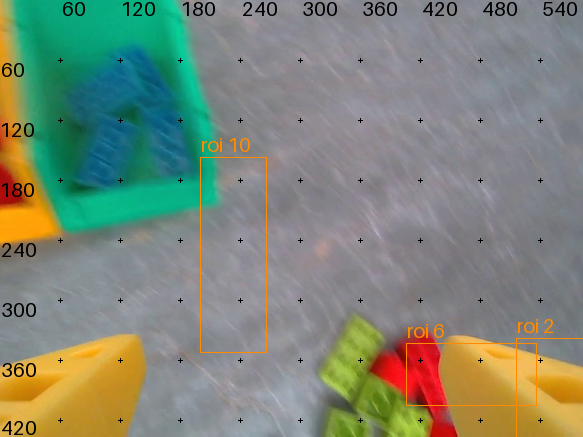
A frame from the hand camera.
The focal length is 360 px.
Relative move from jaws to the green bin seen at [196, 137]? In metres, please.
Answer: 0.075 metres left, 0.008 metres up, 0.209 metres forward.
